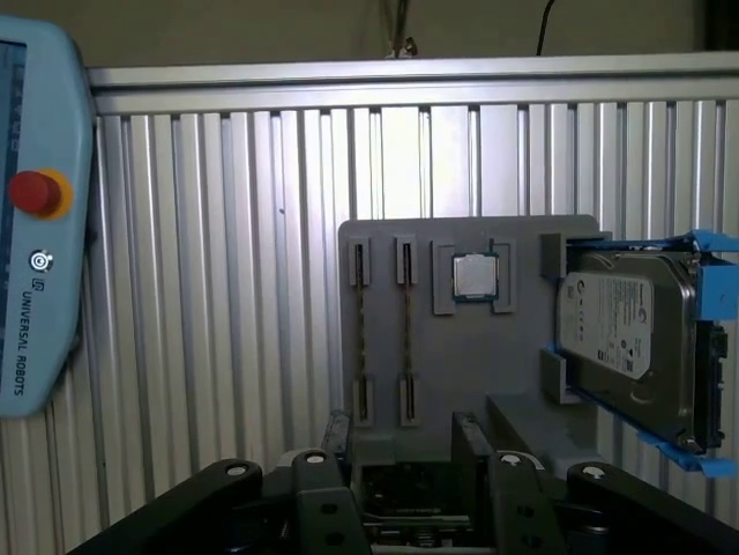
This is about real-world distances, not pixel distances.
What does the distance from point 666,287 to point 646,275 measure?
0.055 feet

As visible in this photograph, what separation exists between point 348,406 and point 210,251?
167mm

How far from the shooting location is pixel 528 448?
26.8cm

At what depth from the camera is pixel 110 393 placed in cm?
37.4

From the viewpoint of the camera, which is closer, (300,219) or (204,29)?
(300,219)

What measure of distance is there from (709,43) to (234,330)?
1.065 metres

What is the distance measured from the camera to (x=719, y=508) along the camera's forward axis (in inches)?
15.17

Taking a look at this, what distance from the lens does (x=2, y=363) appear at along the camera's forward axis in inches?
13.42

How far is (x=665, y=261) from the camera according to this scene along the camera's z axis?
23.3 centimetres

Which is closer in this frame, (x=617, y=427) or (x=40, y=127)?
(x=40, y=127)

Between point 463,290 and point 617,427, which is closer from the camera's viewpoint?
point 463,290

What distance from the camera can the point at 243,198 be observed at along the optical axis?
1.194 feet

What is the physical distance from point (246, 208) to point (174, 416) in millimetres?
182

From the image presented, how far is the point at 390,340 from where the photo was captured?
364 mm

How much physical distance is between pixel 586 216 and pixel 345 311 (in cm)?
20.6

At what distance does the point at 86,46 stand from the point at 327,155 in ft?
3.263

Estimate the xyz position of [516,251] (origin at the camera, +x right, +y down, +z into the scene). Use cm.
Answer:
(11.5, -2.5, 35.8)

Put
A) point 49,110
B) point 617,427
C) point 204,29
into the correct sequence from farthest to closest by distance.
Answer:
point 204,29
point 617,427
point 49,110

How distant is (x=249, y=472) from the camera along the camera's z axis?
0.100 metres

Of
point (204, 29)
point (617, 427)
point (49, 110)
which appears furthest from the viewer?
point (204, 29)

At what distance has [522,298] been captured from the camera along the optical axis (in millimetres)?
363

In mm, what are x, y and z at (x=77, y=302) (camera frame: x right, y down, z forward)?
(-224, 15, 346)

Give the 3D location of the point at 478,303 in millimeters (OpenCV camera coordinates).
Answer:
(86, 16, 362)
